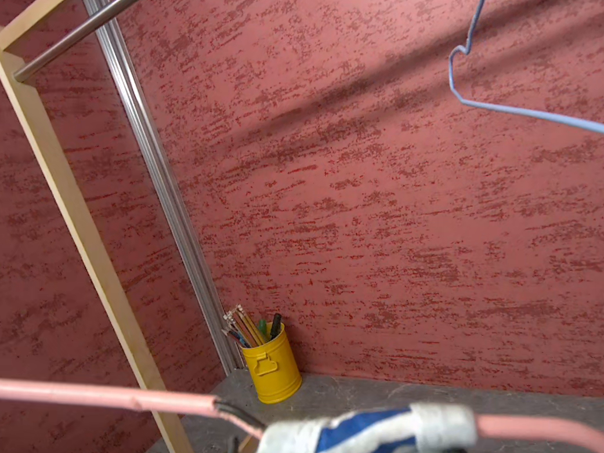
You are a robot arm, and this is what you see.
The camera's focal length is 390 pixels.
- Euclidean the surface at (x=503, y=344)–the surface at (x=413, y=427): 0.567 m.
- distance camera to the surface at (x=268, y=21): 0.620 m.
- estimated depth of the surface at (x=389, y=197): 0.591 m.
- measured depth of the surface at (x=346, y=173): 0.622 m.
- the surface at (x=413, y=427) depth estimate: 0.080 m.
- the surface at (x=429, y=238) observed depth: 0.573 m.
- the surface at (x=503, y=344)/the surface at (x=53, y=143) closer to camera: The surface at (x=53, y=143).
